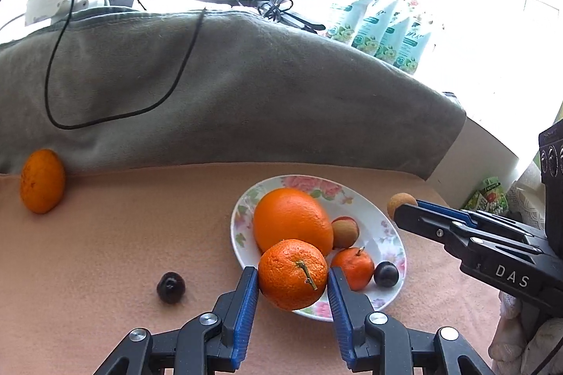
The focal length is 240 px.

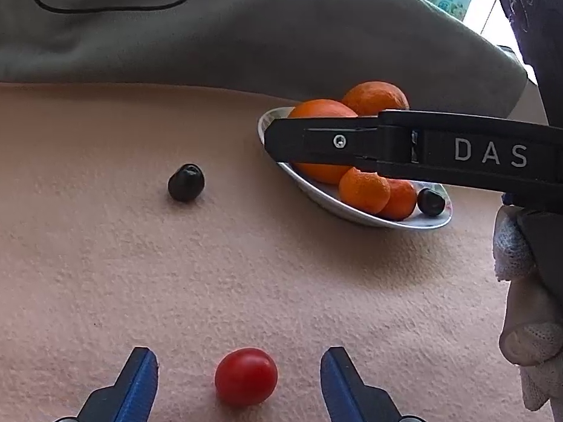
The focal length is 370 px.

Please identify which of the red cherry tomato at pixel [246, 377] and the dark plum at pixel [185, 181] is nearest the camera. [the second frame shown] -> From the camera's viewpoint, the closer of the red cherry tomato at pixel [246, 377] and the dark plum at pixel [185, 181] is the red cherry tomato.
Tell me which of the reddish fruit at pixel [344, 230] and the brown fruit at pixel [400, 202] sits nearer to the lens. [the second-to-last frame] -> For the reddish fruit at pixel [344, 230] versus the brown fruit at pixel [400, 202], closer to the camera is the brown fruit.
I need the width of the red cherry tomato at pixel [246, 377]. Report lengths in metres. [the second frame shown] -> Side to side, the width of the red cherry tomato at pixel [246, 377] is about 0.026 m.
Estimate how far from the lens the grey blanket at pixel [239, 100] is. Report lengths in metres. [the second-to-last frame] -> The range from the camera to the grey blanket at pixel [239, 100] is 0.226 m.
